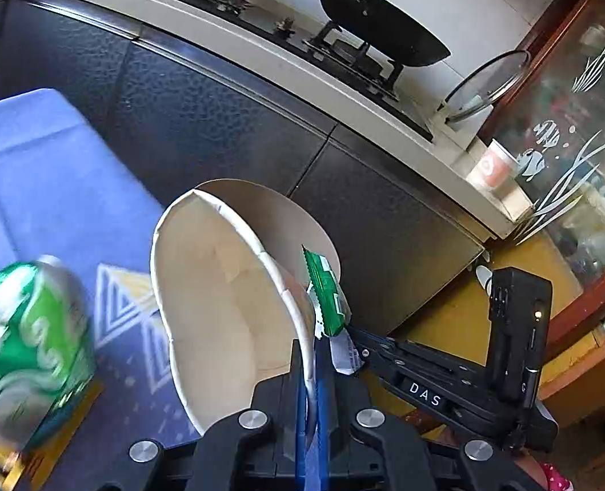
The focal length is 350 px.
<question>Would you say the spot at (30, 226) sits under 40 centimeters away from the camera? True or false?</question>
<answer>true</answer>
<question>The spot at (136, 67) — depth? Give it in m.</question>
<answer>0.494</answer>
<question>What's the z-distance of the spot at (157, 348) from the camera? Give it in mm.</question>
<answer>221</answer>
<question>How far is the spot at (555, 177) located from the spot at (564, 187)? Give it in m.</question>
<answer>0.038</answer>
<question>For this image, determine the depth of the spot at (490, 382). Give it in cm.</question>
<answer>18.7</answer>
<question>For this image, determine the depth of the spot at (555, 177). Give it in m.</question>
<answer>0.536</answer>
